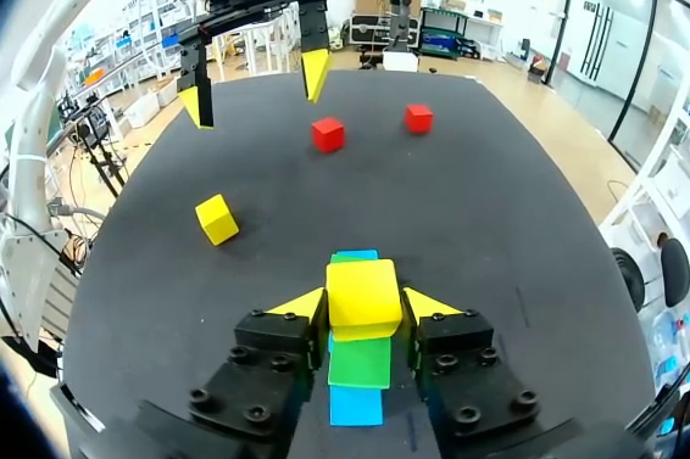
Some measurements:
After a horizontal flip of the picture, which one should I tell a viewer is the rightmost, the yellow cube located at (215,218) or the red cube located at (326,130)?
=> the yellow cube
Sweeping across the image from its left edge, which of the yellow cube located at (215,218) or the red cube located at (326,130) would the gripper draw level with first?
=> the yellow cube
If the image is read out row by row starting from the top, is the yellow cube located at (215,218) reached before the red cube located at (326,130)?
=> no
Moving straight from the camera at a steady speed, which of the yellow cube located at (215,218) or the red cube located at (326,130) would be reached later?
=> the red cube
